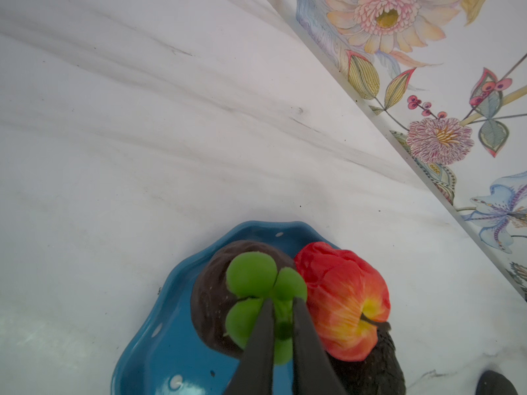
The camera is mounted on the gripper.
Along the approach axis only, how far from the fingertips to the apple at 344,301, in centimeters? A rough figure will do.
The apple at 344,301: 3 centimeters.
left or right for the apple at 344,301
Right!
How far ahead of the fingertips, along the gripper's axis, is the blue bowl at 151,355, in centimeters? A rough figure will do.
The blue bowl at 151,355 is 1 centimeter ahead.
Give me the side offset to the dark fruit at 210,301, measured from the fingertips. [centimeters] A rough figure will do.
For the dark fruit at 210,301: 3 centimeters left.
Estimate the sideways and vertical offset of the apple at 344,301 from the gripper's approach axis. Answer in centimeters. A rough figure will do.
Shift 4 centimeters right and 3 centimeters down.
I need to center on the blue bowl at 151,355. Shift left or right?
Left, that's it.
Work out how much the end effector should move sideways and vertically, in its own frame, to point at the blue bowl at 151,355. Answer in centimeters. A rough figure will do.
Move 8 centimeters left and 5 centimeters down.
